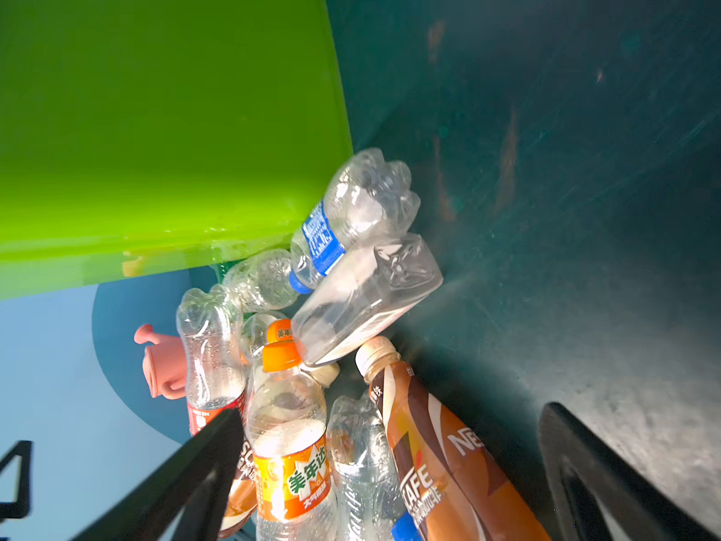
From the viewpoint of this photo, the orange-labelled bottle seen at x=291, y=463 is 23.6 centimeters away.
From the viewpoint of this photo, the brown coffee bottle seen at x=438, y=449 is 17.7 centimeters away.
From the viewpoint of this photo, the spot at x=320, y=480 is 24.7 centimeters away.
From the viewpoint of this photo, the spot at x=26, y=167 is 14.0 centimeters away.
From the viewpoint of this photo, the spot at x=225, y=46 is 20.0 centimeters away.
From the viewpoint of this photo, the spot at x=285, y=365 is 25.8 centimeters away.
